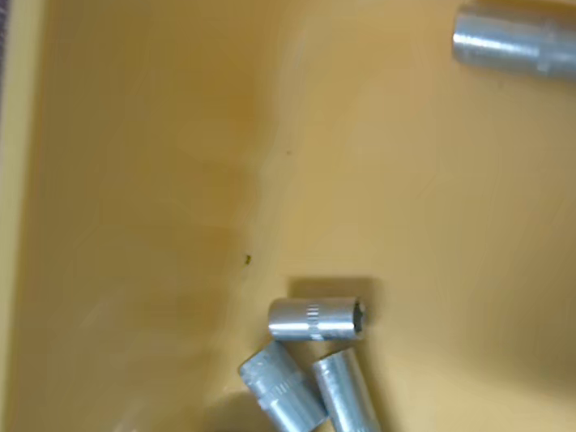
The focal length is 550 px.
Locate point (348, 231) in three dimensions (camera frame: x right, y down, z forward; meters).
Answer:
(0.017, 0.004, 0.148)

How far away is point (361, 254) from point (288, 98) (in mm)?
41

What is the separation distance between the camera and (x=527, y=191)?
0.420 feet

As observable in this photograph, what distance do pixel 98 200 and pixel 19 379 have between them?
1.30 inches

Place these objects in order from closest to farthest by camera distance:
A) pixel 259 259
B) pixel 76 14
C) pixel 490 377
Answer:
pixel 76 14 < pixel 490 377 < pixel 259 259

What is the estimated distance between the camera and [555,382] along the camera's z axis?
0.124 metres

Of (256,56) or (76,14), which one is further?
(256,56)

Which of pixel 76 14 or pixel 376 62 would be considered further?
pixel 376 62

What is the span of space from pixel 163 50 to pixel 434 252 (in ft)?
0.233

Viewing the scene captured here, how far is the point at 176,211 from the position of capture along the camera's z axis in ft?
0.446

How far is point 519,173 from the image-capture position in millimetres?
129

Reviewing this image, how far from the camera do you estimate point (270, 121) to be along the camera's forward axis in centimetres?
15.2

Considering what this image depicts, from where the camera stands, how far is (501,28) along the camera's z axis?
0.123 meters

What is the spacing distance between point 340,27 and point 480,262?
0.064 m

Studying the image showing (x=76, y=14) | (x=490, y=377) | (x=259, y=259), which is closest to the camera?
(x=76, y=14)

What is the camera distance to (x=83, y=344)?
0.399 feet

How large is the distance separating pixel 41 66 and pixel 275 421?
0.088 meters

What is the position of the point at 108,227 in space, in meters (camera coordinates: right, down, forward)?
(-0.033, 0.003, 0.121)

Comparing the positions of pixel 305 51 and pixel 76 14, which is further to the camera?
pixel 305 51

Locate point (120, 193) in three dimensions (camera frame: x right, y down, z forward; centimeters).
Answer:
(-3.0, -0.3, 12.2)

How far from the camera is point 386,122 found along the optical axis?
0.471ft

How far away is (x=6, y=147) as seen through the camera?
0.107 metres

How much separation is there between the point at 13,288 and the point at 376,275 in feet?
0.251
